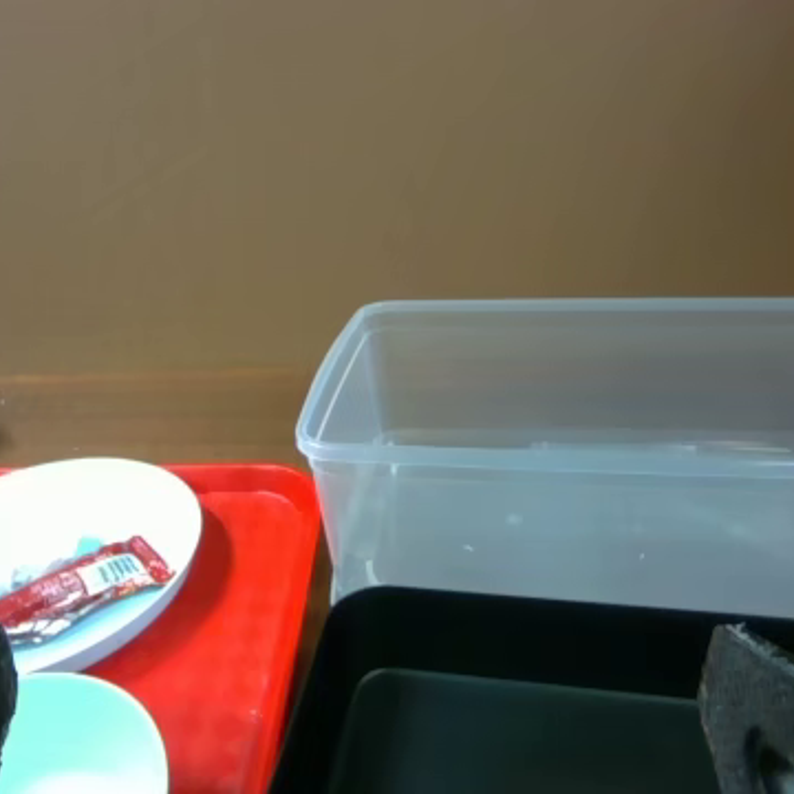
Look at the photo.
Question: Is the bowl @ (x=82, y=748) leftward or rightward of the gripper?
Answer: Left, I think.

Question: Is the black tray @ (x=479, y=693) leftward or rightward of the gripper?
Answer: Right, I think.

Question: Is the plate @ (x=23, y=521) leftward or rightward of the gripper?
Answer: Left, I think.

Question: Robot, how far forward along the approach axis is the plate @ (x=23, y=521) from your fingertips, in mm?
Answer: 289 mm along the approach axis.

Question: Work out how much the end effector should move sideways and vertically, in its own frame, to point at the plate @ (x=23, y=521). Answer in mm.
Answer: In gripper coordinates, pointing the fingers straight at the plate @ (x=23, y=521) calls for a shift of 205 mm to the left and 179 mm down.

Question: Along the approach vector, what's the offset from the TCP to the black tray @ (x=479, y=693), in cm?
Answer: 15.3 cm.

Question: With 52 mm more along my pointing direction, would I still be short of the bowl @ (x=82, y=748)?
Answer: yes

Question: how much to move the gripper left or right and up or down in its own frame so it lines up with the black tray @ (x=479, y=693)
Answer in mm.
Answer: Go 51 mm to the right and 171 mm down.

